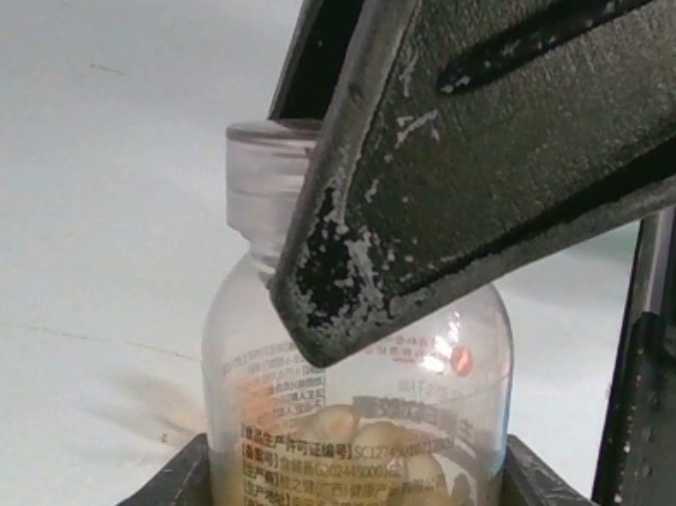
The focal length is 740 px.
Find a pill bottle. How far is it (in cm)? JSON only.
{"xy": [356, 444], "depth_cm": 10.2}
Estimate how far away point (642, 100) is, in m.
0.09
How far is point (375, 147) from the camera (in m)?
0.08
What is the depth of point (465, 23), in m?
0.08
